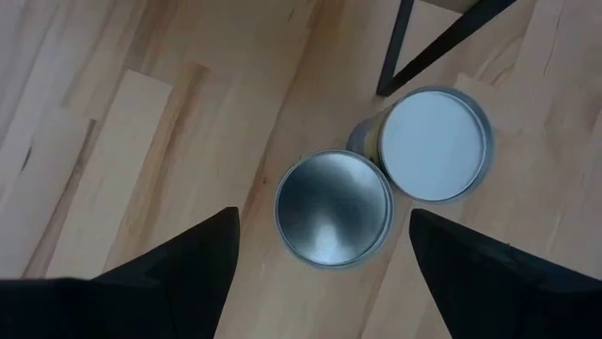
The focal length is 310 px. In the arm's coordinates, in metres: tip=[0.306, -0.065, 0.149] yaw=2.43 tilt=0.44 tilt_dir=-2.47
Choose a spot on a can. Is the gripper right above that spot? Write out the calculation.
Can: pixel (335, 209)
Where the gripper would land: (312, 214)
Gap right in the image ~ 0.014 m
Gap up in the image ~ 0.003 m
Image right, in the arm's axes = (cos(yaw), sin(yaw)) = (cos(2.43), sin(2.43)) = (-0.757, 0.653)
Image up, in the arm's axes = (-sin(yaw), cos(yaw)) = (-0.653, -0.757)
Move = gap right * image right + gap up * image up = 0.014 * (-0.757, 0.653) + 0.003 * (-0.653, -0.757) = (-0.013, 0.007) m
New position = tip + move = (0.306, -0.065) + (-0.013, 0.007) = (0.293, -0.058) m
Distance to move = sqrt((-0.013)**2 + 0.007**2) = 0.015 m
Lined up (within 0.02 m)? 0.015 < 0.02, so yes
